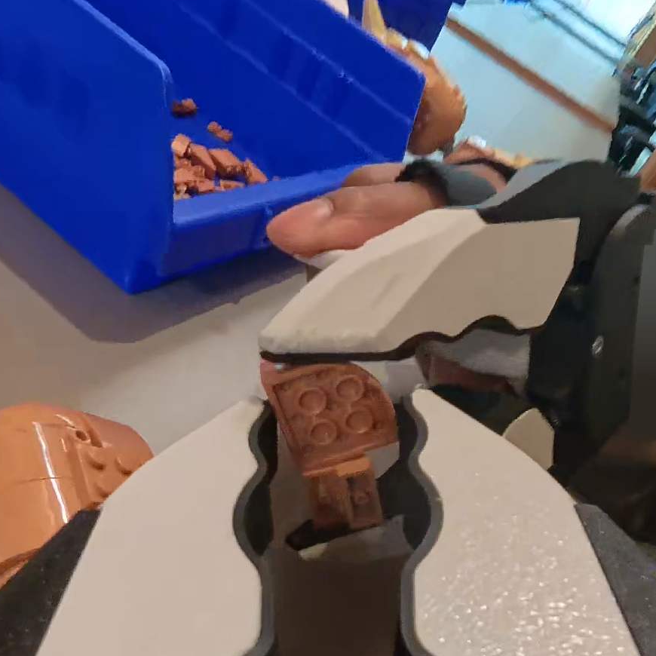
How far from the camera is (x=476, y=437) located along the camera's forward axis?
0.11 meters

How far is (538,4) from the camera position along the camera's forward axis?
17.141ft

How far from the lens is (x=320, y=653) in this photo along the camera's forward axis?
185mm

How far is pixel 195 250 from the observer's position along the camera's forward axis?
10.87 inches

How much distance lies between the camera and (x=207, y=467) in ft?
0.33

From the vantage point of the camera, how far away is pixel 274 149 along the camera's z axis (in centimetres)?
44.5

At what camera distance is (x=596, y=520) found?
0.09 m
